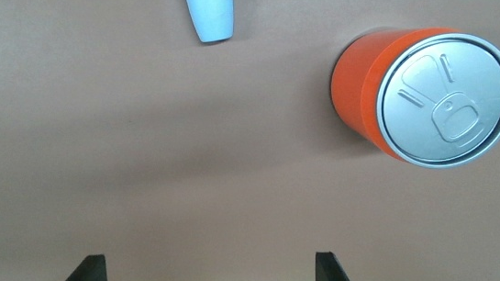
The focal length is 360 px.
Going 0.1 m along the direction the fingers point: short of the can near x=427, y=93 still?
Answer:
Yes
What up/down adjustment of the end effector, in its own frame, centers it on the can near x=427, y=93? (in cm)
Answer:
7.2 cm up
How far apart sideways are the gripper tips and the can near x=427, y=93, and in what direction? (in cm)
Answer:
24.3 cm right
